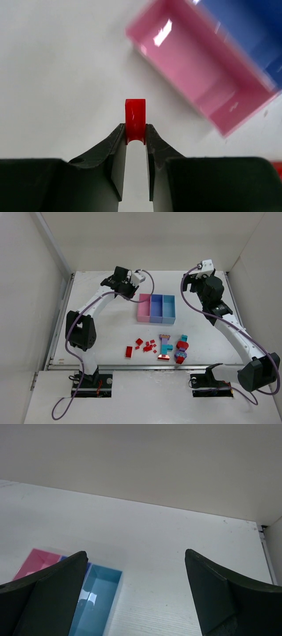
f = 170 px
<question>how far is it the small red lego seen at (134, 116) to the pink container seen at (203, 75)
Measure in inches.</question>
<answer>6.5</answer>
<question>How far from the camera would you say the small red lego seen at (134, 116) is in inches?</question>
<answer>5.4</answer>
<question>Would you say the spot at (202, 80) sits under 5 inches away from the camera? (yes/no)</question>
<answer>No</answer>
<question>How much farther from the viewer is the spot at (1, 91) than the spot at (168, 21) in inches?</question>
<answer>2.3</answer>
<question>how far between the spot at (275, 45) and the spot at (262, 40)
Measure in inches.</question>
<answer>0.7</answer>
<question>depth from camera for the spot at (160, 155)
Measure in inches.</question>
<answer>3.2</answer>
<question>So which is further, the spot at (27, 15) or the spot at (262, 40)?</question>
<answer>spot at (27, 15)</answer>
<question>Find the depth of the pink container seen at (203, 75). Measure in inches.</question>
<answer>10.2</answer>
